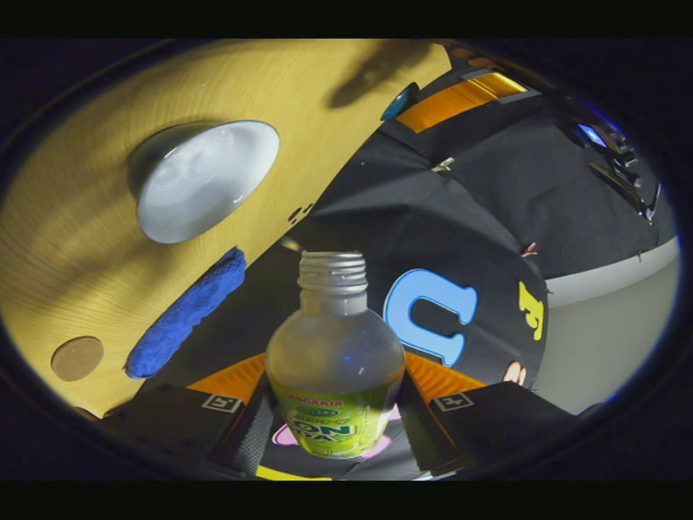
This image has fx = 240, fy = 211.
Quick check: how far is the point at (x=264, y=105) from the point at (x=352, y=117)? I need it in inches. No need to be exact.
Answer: 9 in
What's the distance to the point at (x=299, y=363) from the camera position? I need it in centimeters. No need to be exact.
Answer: 8 cm
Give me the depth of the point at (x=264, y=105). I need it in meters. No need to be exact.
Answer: 0.13 m
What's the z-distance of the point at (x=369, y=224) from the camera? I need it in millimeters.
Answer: 639 mm
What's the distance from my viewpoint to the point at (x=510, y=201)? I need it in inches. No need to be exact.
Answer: 23 in
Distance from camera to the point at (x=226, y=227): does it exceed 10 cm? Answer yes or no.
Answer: yes
